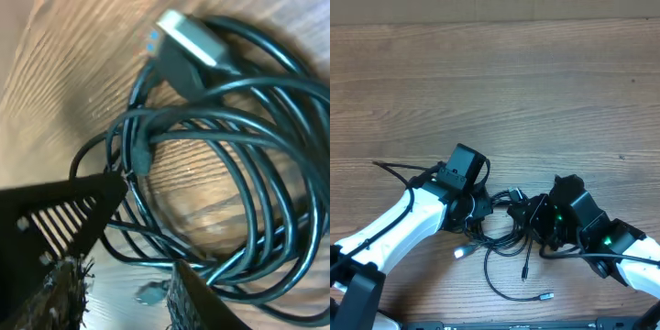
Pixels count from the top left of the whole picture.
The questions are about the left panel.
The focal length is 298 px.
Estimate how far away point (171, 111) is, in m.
0.13
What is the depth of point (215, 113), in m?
0.12
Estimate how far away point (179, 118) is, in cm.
13.2
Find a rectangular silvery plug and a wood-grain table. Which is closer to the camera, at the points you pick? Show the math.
Rectangular silvery plug: at (187, 41), depth ~ 11.2 cm
Wood-grain table: at (70, 73), depth ~ 21.9 cm
Comparison: 11.2 < 21.9
Answer: rectangular silvery plug
